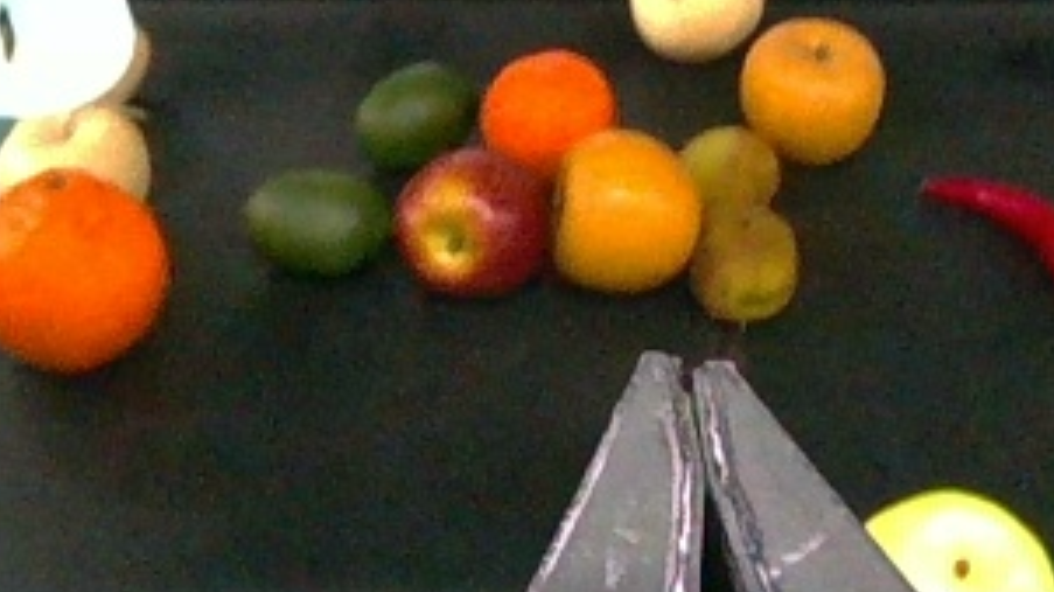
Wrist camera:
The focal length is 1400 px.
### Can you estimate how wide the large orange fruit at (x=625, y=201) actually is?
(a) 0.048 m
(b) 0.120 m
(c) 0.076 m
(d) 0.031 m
(c)

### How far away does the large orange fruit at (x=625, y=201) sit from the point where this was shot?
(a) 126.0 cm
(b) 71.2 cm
(b)

